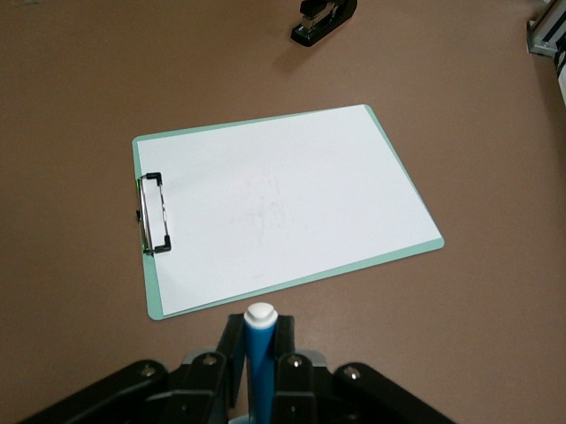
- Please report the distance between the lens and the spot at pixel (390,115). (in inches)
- 18.4 in
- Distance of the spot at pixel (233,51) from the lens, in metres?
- 0.505 m
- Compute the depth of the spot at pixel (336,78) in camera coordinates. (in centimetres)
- 49.6 cm
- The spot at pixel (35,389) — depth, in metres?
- 0.270 m
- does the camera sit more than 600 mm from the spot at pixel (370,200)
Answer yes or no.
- No
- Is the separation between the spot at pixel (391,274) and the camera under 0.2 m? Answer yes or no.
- No
